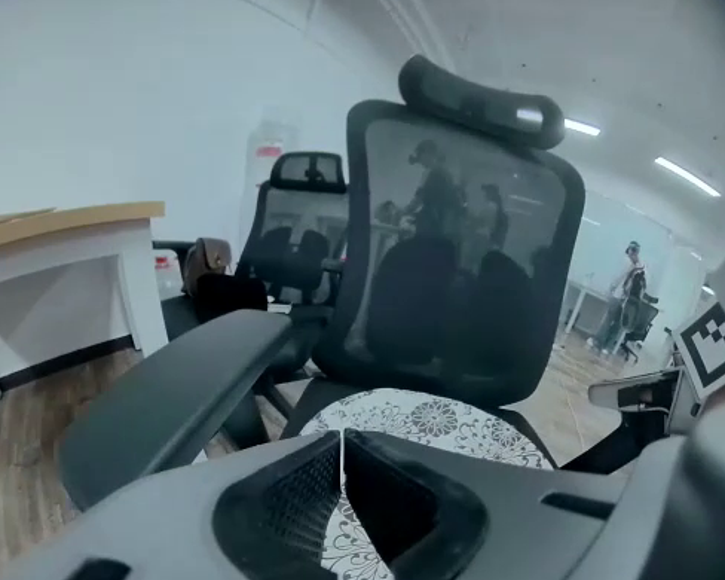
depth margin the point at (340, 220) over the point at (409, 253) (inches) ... 19.5
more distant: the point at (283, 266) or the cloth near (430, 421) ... point at (283, 266)
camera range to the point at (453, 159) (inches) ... 15.1
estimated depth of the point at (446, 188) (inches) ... 15.0
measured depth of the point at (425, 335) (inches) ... 15.2
